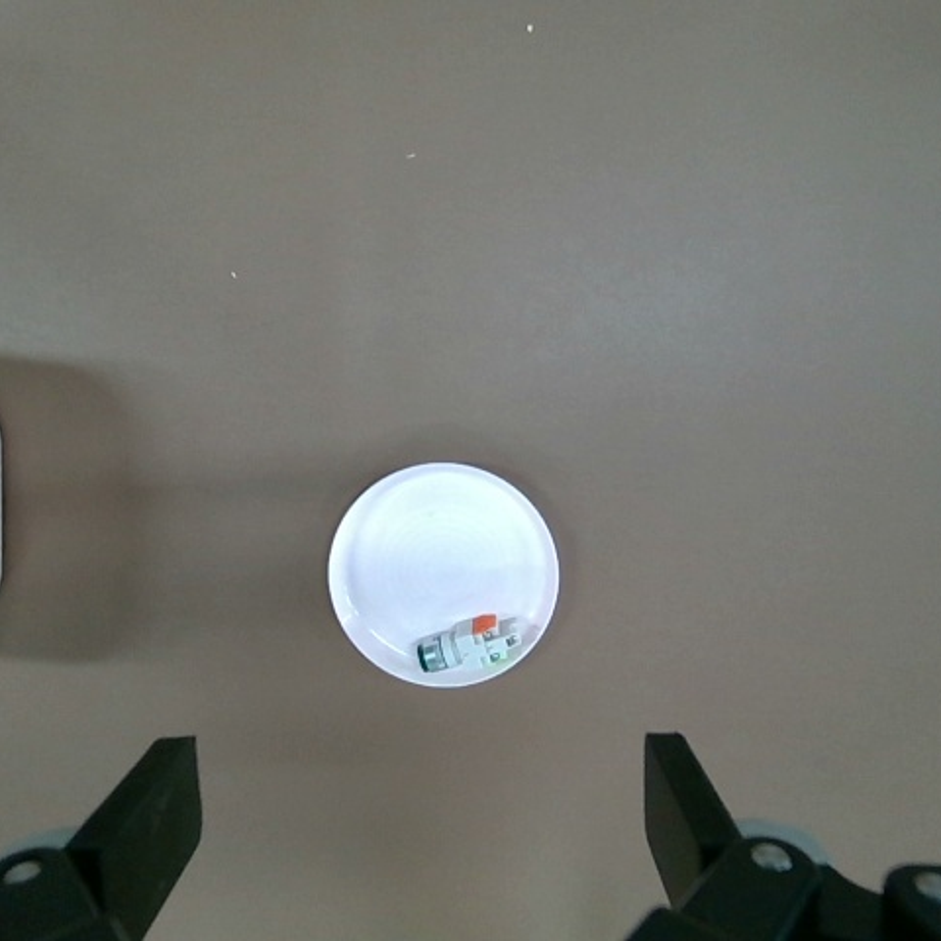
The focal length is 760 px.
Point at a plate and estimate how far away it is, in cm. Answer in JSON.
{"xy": [442, 547], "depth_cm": 61.9}
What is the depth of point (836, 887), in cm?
10.3
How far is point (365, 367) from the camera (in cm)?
60.8
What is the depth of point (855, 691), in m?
0.623
